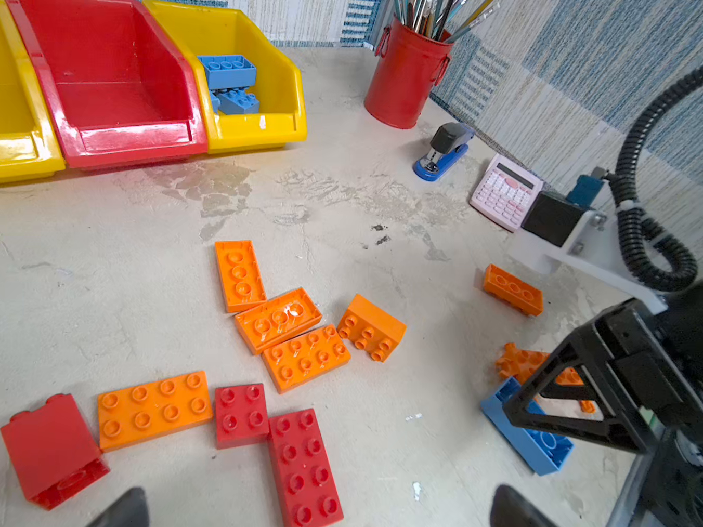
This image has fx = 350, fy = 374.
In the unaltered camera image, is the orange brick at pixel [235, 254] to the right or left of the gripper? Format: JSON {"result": "left"}
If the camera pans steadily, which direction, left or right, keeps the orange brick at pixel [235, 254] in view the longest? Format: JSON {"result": "left"}
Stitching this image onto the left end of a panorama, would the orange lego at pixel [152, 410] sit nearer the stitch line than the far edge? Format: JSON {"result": "no"}
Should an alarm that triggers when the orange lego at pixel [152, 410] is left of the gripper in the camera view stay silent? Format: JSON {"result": "no"}
